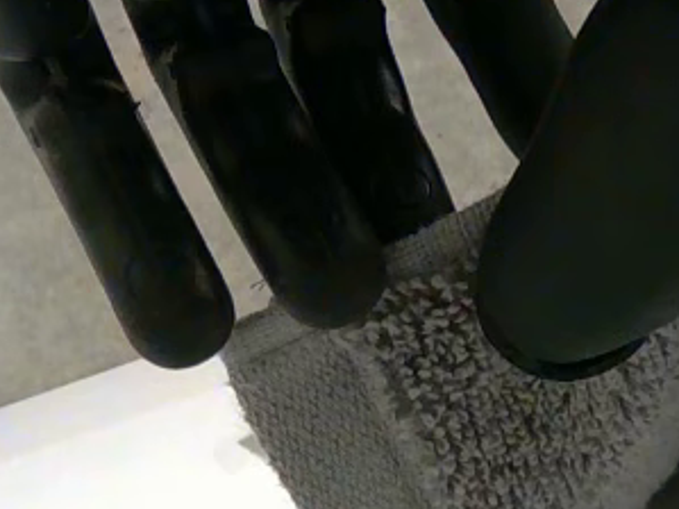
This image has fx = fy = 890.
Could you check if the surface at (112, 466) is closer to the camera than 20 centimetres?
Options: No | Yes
No
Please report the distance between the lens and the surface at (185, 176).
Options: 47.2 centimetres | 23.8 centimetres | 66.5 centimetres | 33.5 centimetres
66.5 centimetres
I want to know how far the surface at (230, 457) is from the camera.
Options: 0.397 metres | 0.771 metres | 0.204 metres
0.397 metres
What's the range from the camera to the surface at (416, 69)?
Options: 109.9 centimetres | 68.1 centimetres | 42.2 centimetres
68.1 centimetres
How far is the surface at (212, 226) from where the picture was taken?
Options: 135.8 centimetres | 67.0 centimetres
67.0 centimetres
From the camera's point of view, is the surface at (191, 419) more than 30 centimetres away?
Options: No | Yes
Yes
